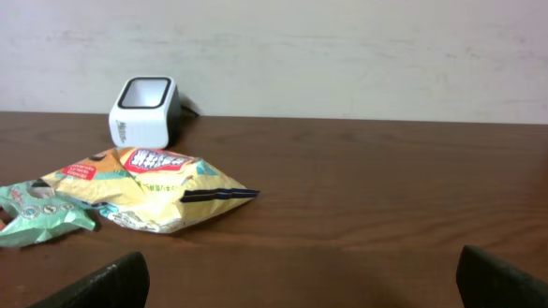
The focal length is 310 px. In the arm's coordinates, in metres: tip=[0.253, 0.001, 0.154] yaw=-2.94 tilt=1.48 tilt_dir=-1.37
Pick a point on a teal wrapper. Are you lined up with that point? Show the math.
Teal wrapper: at (47, 215)
Going straight down, the gripper lands: below the image
Offset right in the image ≈ -0.258 m
Offset up in the image ≈ 0.178 m
Image right, in the arm's axes = (cos(yaw), sin(yaw)) = (cos(-2.94), sin(-2.94)) = (-0.980, -0.200)
Image up, in the arm's axes = (-sin(yaw), cos(yaw)) = (0.200, -0.980)
Move = offset right · image right + offset up · image up = -0.258 · (-0.980, -0.200) + 0.178 · (0.200, -0.980) = (0.288, -0.123) m
Goal = tip + move = (0.253, 0.001) + (0.288, -0.123) = (0.541, -0.122) m
Length of the move = √(0.288² + (-0.123)²) = 0.313 m
Lined up (within 0.02 m)? 0.313 ≥ 0.02, so no
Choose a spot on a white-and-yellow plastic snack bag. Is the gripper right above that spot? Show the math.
White-and-yellow plastic snack bag: at (156, 190)
Going straight down, the gripper lands: below the image
Offset right in the image ≈ -0.151 m
Offset up in the image ≈ 0.205 m
Image right, in the arm's axes = (cos(yaw), sin(yaw)) = (cos(-2.94), sin(-2.94)) = (-0.980, -0.200)
Image up, in the arm's axes = (-sin(yaw), cos(yaw)) = (0.200, -0.980)
Move = offset right · image right + offset up · image up = -0.151 · (-0.980, -0.200) + 0.205 · (0.200, -0.980) = (0.189, -0.171) m
Goal = tip + move = (0.253, 0.001) + (0.189, -0.171) = (0.442, -0.170) m
Length of the move = √(0.189² + (-0.171)²) = 0.255 m
Lined up (within 0.02 m)? 0.255 ≥ 0.02, so no
